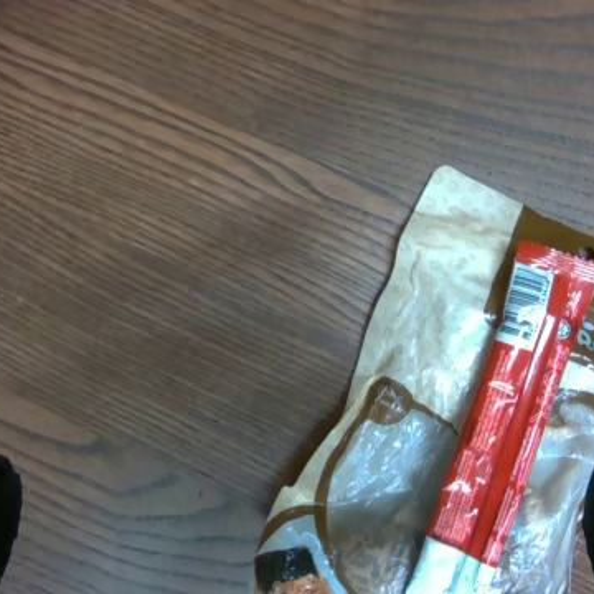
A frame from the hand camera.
1. Judging by the image, how wide do you think the red stick pack is in inches?
1.1 inches.
2. real length of the red stick pack in inches?
4.9 inches.
3. Please tell me the depth of the red stick pack as seen from the camera. I need it in inches.
8.3 inches.
